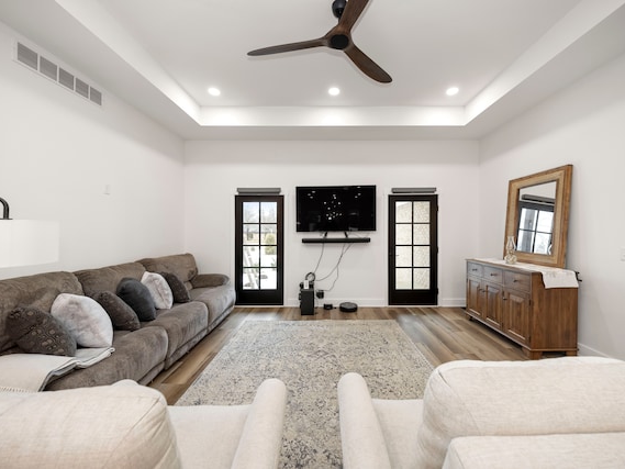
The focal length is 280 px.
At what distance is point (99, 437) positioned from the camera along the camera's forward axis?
1.58 feet

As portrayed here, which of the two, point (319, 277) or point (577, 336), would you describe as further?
point (319, 277)

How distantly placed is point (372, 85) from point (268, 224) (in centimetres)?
269

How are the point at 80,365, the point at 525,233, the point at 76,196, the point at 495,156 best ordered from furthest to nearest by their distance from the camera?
the point at 495,156
the point at 525,233
the point at 76,196
the point at 80,365

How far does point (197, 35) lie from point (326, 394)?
138 inches

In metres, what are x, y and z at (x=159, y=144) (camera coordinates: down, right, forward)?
(-1.36, -2.31, 4.27)

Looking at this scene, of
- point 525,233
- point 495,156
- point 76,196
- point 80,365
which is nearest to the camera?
point 80,365

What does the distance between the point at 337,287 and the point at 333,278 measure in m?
0.17

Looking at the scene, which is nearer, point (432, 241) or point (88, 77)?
point (88, 77)

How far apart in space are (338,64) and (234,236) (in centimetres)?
312

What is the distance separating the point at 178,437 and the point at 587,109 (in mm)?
4405

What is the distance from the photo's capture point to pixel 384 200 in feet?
16.3

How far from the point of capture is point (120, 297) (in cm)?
274

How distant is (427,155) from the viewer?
195 inches

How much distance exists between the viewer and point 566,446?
565 mm

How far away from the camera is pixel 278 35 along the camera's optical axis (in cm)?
282

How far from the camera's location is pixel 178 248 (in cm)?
482

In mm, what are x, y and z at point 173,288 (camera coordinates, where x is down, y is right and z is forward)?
(652, -1695, 3435)

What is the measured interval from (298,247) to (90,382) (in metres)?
3.50

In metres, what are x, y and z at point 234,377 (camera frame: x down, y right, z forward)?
(1.28, -0.70, 2.55)

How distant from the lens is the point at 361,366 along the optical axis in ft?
9.00

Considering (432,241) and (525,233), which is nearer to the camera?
(525,233)

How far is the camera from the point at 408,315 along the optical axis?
14.5ft
